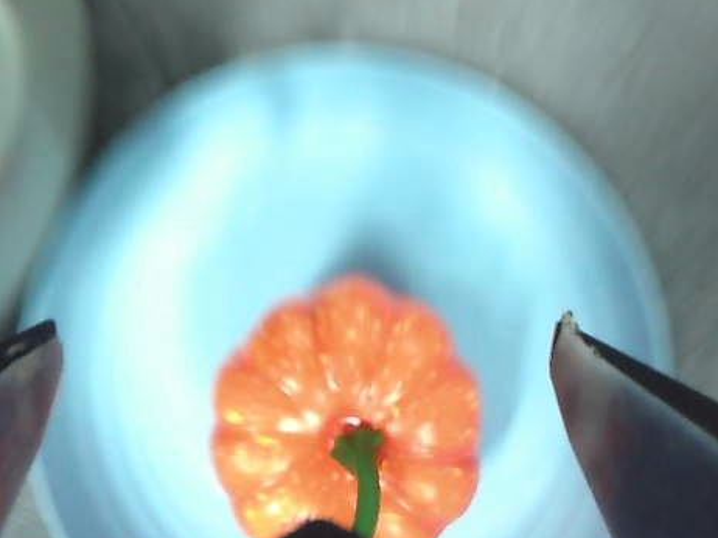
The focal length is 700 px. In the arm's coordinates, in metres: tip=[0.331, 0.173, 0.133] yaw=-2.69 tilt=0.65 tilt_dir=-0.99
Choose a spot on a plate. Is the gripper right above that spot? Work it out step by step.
Plate: at (313, 192)
Where the gripper would land: (328, 359)
Gap right in the image ≈ -0.009 m
Gap up in the image ≈ 0.063 m
Image right, in the arm's axes = (cos(yaw), sin(yaw)) = (cos(-2.69), sin(-2.69)) = (-0.900, -0.436)
Image up, in the arm's axes = (-sin(yaw), cos(yaw)) = (0.436, -0.900)
Move = gap right × image right + gap up × image up = -0.009 × (-0.900, -0.436) + 0.063 × (0.436, -0.900) = (0.036, -0.053) m
Target = tip + move = (0.331, 0.173) + (0.036, -0.053) = (0.367, 0.120) m
Length of the move = √(0.036² + (-0.053)²) = 0.064 m
Lined up (within 0.02 m)? 0.064 ≥ 0.02, so no
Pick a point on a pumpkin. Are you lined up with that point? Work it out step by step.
Pumpkin: at (347, 417)
Where the gripper would land: (328, 359)
Gap right in the image ≈ 0.005 m
Gap up in the image ≈ -0.016 m
Image right, in the arm's axes = (cos(yaw), sin(yaw)) = (cos(-2.69), sin(-2.69)) = (-0.900, -0.436)
Image up, in the arm's axes = (-sin(yaw), cos(yaw)) = (0.436, -0.900)
Move = gap right × image right + gap up × image up = 0.005 × (-0.900, -0.436) + (-0.016) × (0.436, -0.900) = (-0.011, 0.012) m
Target = tip + move = (0.331, 0.173) + (-0.011, 0.012) = (0.320, 0.185) m
Length of the move = √((-0.011)² + 0.012²) = 0.016 m
Lined up (within 0.02 m)? 0.016 < 0.02, so yes
